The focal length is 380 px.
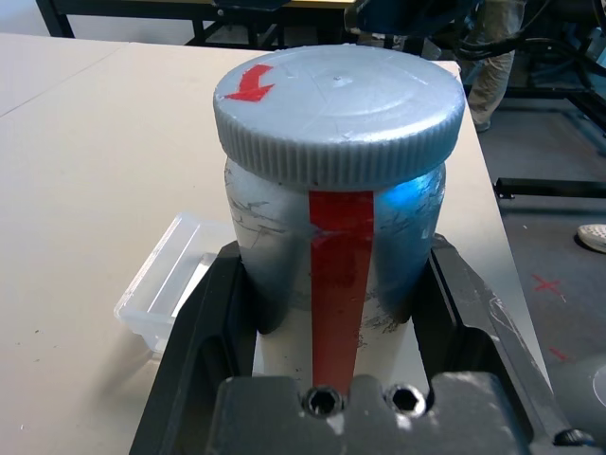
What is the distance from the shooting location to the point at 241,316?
0.09m

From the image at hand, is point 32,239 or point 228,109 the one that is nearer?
point 228,109

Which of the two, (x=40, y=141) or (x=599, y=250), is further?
(x=599, y=250)

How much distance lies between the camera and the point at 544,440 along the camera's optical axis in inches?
2.25

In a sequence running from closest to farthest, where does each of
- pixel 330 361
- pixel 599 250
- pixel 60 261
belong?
pixel 330 361, pixel 60 261, pixel 599 250

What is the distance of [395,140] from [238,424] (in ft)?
0.17

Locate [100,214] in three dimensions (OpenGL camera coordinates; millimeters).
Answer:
(-180, 14, -330)

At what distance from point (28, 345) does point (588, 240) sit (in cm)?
159.8

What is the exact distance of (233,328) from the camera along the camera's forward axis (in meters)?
0.08

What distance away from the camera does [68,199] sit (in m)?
0.34

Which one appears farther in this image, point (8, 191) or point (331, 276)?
point (8, 191)

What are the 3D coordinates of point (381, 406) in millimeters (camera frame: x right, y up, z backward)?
(12, -27, -57)

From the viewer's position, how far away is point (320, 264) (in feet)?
0.26

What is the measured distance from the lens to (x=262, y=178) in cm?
7.2

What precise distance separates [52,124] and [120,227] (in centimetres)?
23.0

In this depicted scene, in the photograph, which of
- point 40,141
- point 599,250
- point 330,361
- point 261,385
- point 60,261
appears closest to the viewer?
point 261,385

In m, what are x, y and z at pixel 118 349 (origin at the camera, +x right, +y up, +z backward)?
(-0.117, -0.075, -0.235)

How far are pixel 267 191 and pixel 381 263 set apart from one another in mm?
30

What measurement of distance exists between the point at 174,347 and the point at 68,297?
0.23m

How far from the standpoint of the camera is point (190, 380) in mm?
70

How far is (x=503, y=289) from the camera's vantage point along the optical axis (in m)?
0.27

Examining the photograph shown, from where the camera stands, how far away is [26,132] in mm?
430
